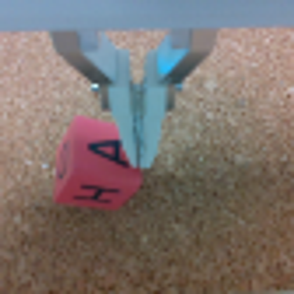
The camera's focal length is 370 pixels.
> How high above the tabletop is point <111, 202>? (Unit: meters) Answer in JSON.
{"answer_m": 0.016}
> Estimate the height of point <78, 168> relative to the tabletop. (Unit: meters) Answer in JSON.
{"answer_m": 0.048}
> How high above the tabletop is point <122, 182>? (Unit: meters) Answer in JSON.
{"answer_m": 0.038}
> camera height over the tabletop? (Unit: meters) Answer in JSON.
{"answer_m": 0.192}
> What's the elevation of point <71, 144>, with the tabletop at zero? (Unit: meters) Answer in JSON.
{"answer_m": 0.048}
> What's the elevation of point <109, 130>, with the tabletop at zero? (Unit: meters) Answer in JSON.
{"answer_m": 0.043}
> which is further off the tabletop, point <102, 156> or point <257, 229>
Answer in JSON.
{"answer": "point <102, 156>"}
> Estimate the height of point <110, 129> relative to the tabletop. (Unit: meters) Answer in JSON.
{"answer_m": 0.042}
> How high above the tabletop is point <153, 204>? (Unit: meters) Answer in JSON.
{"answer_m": 0.000}
